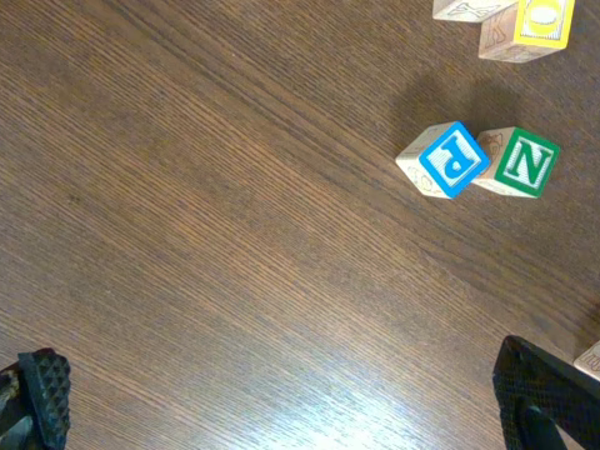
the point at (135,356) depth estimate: 23.4 centimetres
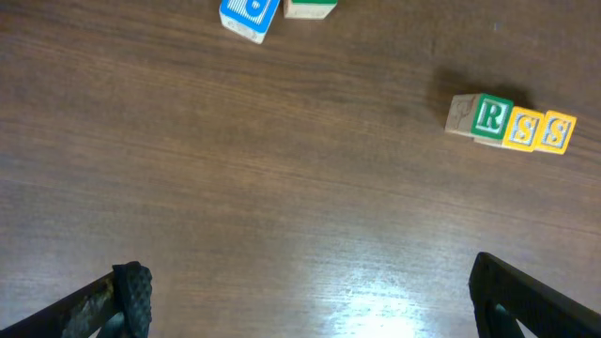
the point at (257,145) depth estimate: 22.9 centimetres
